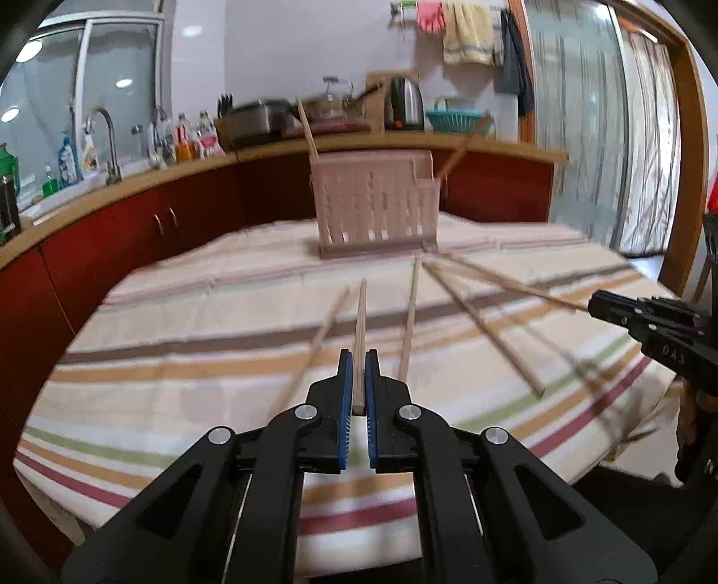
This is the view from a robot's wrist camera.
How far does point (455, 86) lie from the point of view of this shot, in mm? 996 millimetres
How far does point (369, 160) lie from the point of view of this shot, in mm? 335 millimetres
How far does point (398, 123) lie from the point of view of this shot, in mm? 831 millimetres
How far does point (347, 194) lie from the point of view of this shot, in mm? 358 millimetres
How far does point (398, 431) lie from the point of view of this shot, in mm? 67 millimetres
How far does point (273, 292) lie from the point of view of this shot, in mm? 333 millimetres
